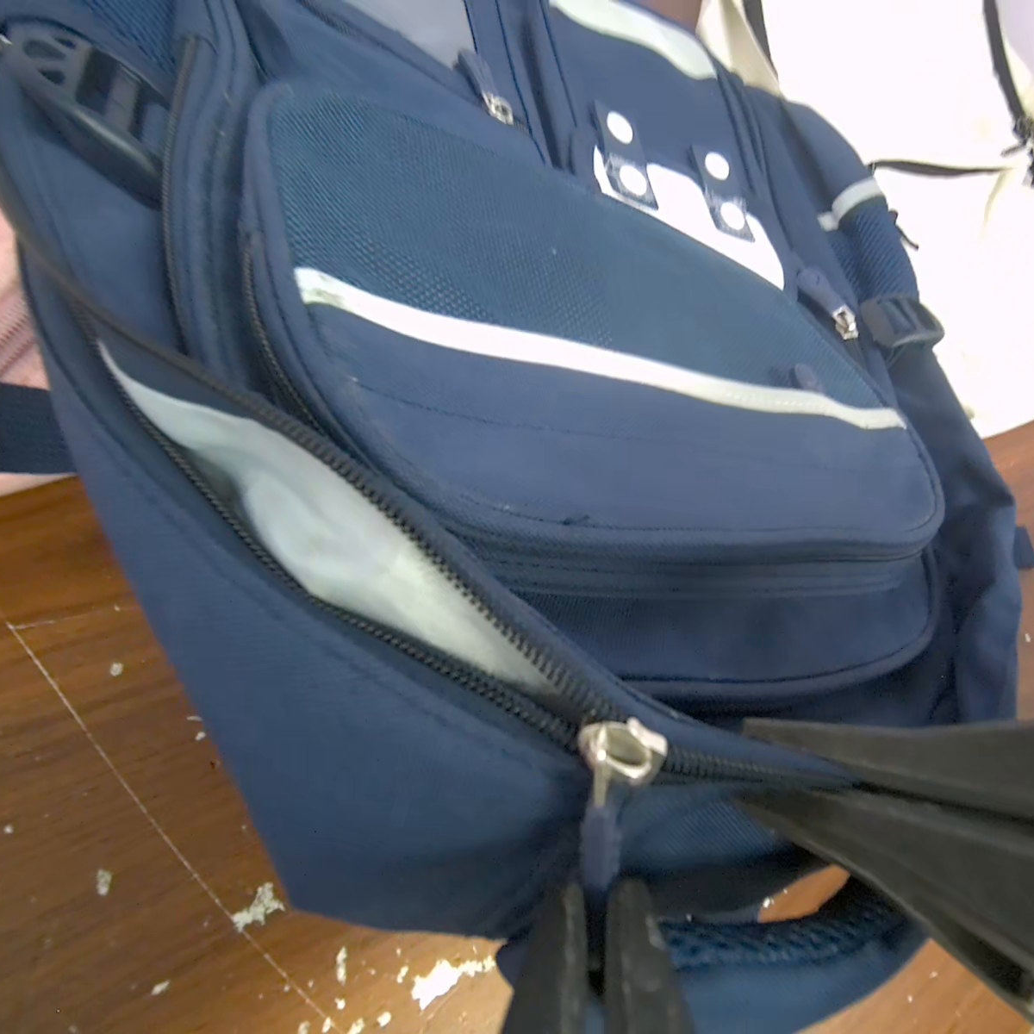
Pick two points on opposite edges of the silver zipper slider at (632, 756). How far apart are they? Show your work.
True span ≈ 1.3 cm
Edges: (590, 767), (667, 748)
Span in pixels = sqrt((667 - 590)^2 + (767 - 748)^2) = 79 px
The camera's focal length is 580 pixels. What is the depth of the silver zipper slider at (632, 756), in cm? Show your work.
Depth = focal length * true span / span in pixels = 580 * 1.3 / 79 = 9.5 cm
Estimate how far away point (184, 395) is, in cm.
10.2
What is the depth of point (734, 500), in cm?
15.6
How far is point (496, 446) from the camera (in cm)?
12.9
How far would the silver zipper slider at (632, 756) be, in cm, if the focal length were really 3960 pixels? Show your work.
Depth = focal length * true span / span in pixels = 3960 * 1.3 / 79 = 65.2 cm
